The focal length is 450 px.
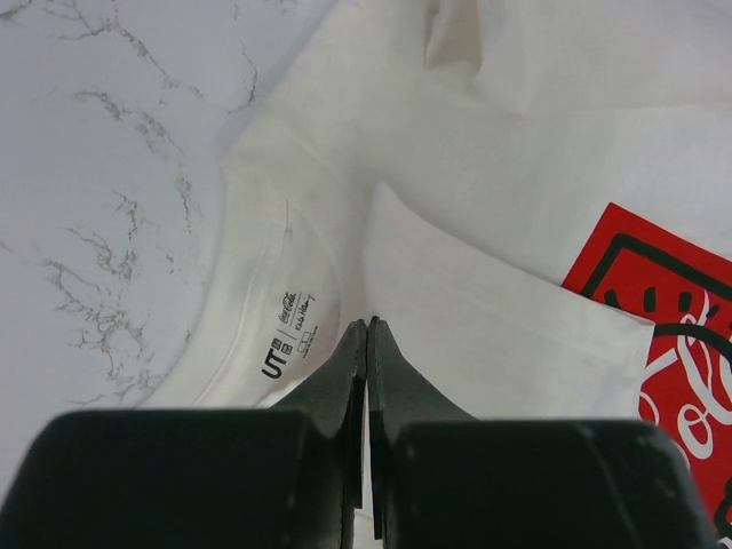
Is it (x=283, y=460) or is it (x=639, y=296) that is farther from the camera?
(x=639, y=296)

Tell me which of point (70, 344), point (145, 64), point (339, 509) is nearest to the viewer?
point (339, 509)

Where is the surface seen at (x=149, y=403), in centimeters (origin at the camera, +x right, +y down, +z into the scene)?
(-11.6, 6.6, 23.1)

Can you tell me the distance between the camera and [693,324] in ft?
0.78

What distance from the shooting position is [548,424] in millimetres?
33

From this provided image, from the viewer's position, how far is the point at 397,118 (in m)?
0.20

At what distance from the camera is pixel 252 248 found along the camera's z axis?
214 mm

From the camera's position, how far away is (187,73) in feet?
0.63

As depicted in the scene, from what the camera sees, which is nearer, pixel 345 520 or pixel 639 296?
pixel 345 520

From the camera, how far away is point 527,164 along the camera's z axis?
212mm

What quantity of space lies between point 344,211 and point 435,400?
0.462 feet

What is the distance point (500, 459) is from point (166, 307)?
0.22 metres

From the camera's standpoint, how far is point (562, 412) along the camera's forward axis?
0.24 meters

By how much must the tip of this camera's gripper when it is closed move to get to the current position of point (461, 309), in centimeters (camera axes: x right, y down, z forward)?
(4.6, -0.2, 7.5)

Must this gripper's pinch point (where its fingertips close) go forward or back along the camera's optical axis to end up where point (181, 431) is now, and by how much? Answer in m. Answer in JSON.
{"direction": "back", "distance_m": 0.116}

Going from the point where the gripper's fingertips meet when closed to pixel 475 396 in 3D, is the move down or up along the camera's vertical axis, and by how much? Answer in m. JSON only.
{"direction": "down", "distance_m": 0.044}

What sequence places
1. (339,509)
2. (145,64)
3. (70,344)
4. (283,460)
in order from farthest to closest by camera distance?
(70,344) > (145,64) > (339,509) > (283,460)

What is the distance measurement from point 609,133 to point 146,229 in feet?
0.73

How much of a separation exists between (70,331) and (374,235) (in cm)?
15.7

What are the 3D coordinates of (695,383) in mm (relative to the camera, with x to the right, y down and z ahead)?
(180, 60, 246)

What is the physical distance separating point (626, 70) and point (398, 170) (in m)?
0.11

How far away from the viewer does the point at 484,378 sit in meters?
0.23

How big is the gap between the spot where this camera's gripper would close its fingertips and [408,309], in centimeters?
7.6

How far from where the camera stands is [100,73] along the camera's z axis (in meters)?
0.19

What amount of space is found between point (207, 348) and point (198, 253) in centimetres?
4.9

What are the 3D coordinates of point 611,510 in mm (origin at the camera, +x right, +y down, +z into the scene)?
(16, 16, 29)

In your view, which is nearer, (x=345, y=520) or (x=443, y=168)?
(x=345, y=520)
